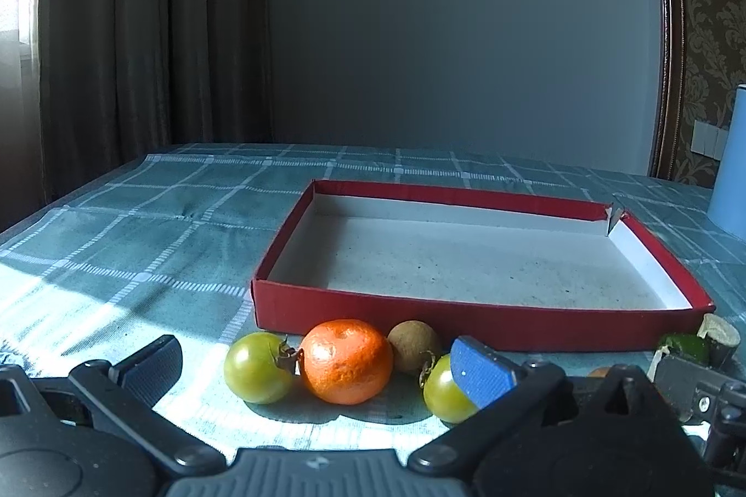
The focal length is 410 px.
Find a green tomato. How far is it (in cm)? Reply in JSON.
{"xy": [255, 377], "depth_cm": 17.0}
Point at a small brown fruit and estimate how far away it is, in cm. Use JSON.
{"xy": [417, 347], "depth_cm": 18.7}
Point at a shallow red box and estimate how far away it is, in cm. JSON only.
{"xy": [520, 273], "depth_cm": 28.6}
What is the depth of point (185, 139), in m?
1.005
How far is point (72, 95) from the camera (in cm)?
74.6
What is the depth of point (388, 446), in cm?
15.8
